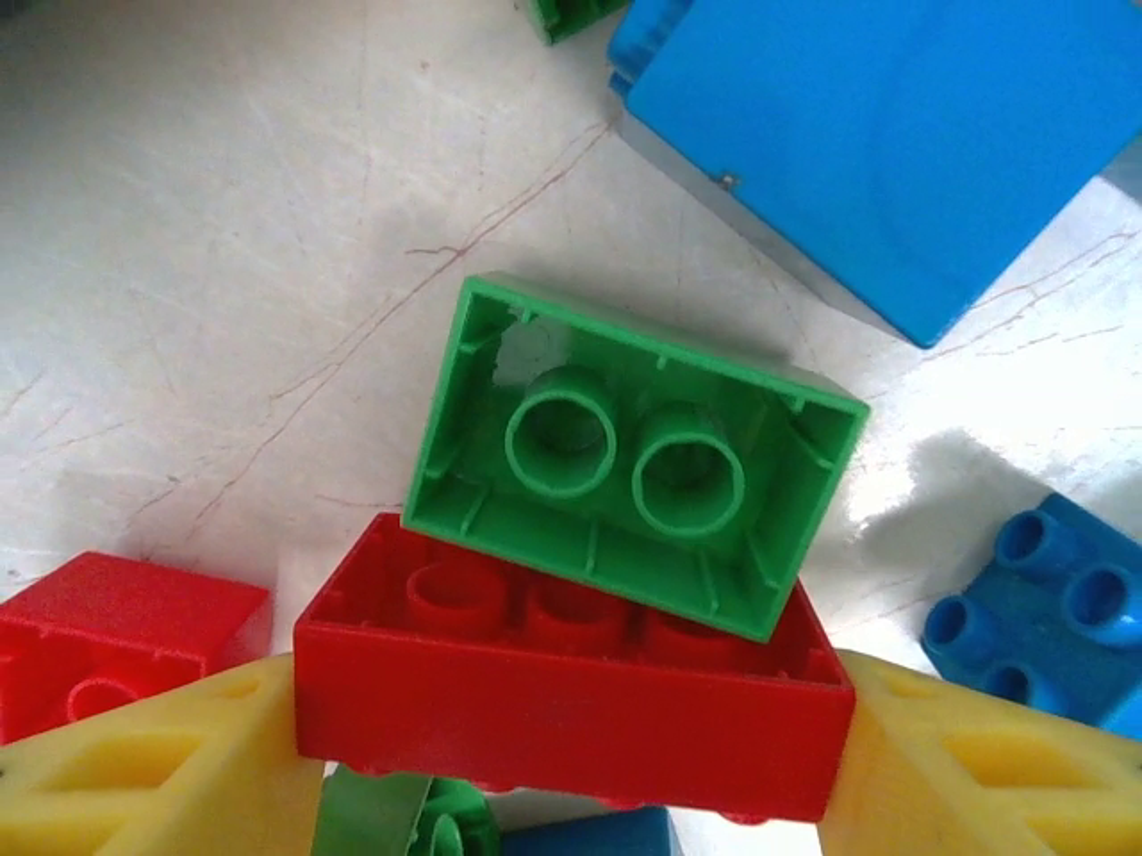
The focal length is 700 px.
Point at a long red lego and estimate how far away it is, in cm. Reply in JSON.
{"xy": [450, 660], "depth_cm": 8.0}
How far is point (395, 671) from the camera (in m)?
0.081
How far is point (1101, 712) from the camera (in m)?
0.079
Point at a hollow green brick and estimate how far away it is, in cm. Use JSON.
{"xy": [548, 473], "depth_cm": 8.8}
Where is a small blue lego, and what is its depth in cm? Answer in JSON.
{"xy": [1041, 633], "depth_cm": 9.0}
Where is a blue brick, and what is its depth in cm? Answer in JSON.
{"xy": [889, 143], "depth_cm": 6.3}
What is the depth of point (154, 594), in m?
0.107
